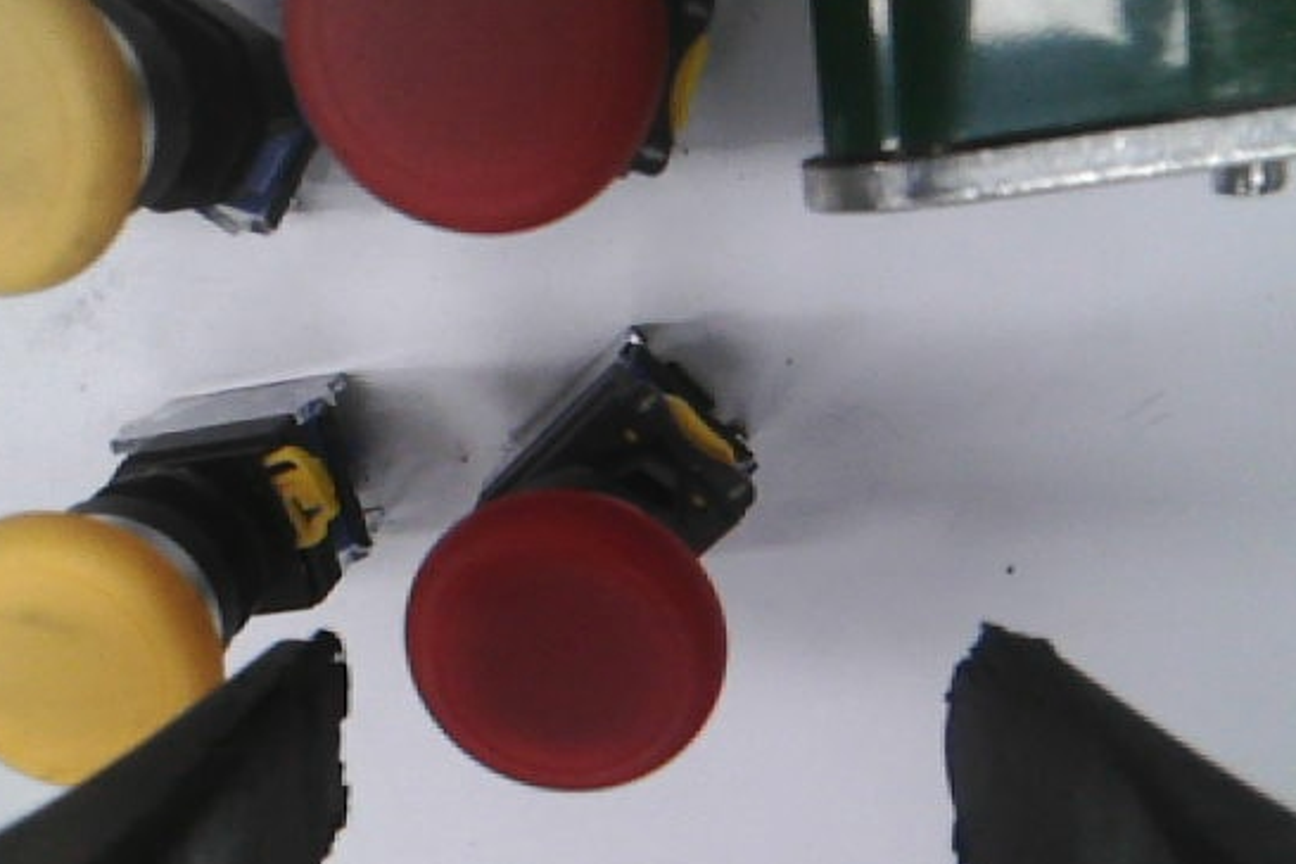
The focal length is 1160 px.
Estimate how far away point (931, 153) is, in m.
0.116
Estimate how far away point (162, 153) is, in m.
0.144
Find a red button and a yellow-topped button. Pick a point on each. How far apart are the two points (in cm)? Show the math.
Red button: pixel (563, 618), depth ≈ 13.3 cm
Yellow-topped button: pixel (67, 637), depth ≈ 14.4 cm
Gap across the image ≈ 6.2 cm
Depth gap = 14.4 - 13.3 = 1.1 cm
Total distance = √(gap across the image² + depth gap²) = √(6.2² + 1.1²) = 6.3 cm
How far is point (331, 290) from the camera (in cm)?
20.3
